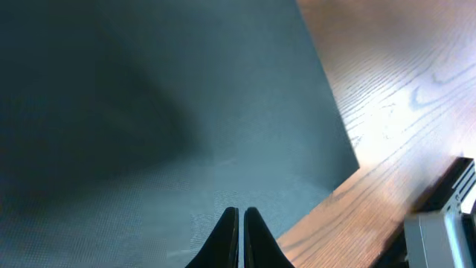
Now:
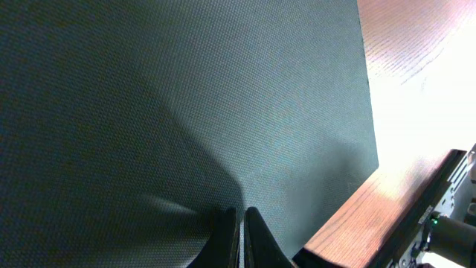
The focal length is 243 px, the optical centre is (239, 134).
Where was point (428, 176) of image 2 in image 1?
[432, 183]
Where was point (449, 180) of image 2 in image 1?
[454, 187]
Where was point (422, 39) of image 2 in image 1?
[409, 53]
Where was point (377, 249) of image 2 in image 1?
[379, 252]
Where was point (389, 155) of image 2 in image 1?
[384, 160]
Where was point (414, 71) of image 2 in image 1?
[404, 82]
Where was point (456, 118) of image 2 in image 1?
[460, 125]
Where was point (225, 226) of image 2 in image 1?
on the gripper
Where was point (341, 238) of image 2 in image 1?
[338, 239]
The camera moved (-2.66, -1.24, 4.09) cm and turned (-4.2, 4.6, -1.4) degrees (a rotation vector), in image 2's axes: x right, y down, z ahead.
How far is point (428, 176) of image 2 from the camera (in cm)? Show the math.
Same point in image 1: (432, 183)
Lens distortion: small
With the camera's turn undone = (432, 183) rotated by (4.2, -4.6, 1.4) degrees = (399, 167)
Disparity in x = 399 - 428 = -29 px
Pixels from centre = 399 - 239 = 160 px
Depth = (focal length * move right - pixels from centre * move ahead) / disparity = (243 * (-2.66) - 160 * 4.09) / (-29) = (-646.38 - 654.4) / (-29) = -1300.78 / (-29) = 44.9 cm
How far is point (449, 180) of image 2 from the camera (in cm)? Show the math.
Same point in image 1: (454, 187)
Lens distortion: small
With the camera's turn undone = (454, 187) rotated by (4.2, -4.6, 1.4) degrees = (418, 170)
Disparity in x = 418 - 449 = -31 px
Pixels from centre = 418 - 239 = 179 px
Depth = (focal length * move right - pixels from centre * move ahead) / disparity = (243 * (-2.66) - 179 * 4.09) / (-31) = (-646.38 - 732.11) / (-31) = -1378.49 / (-31) = 44.5 cm
